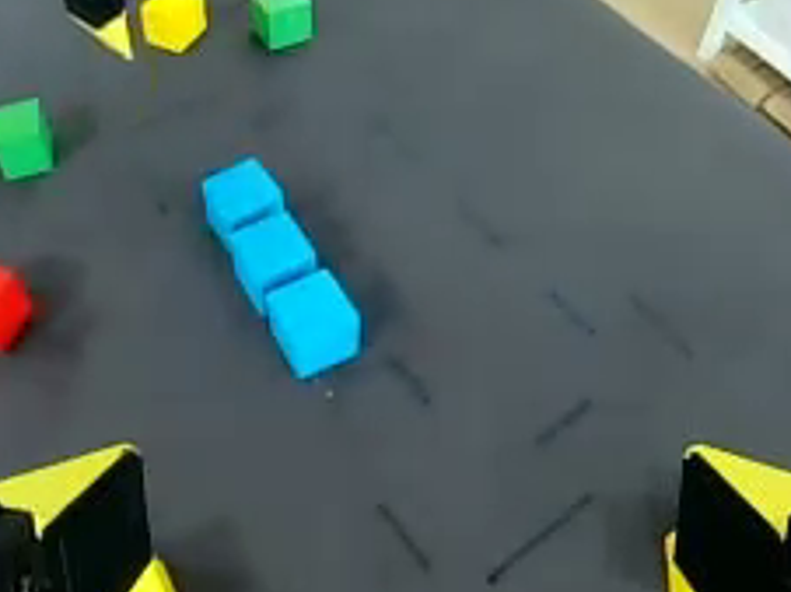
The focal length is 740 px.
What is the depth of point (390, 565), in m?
0.263
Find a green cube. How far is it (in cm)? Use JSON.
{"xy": [281, 5], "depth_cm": 44.3}
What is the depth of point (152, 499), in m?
0.268
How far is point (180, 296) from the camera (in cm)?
33.5
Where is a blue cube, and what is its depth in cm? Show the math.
Position in the image: (313, 313)
Endpoints: (296, 280), (334, 366)
Apparent span = sqrt((334 - 296)^2 + (366 - 280)^2) = 94 px
Real span ≈ 4.0 cm
Depth = focal length * real span / apparent span = 740 * 4.0 / 94 = 31.5 cm
